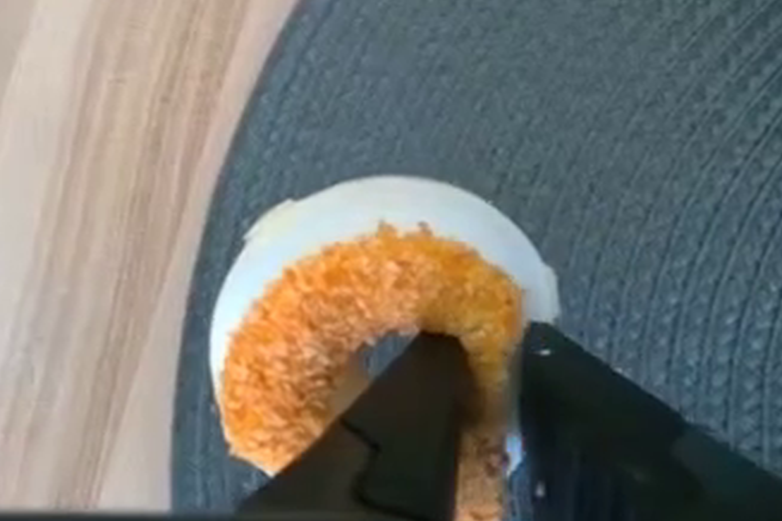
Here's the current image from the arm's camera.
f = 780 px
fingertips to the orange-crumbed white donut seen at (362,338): 0.02 m.
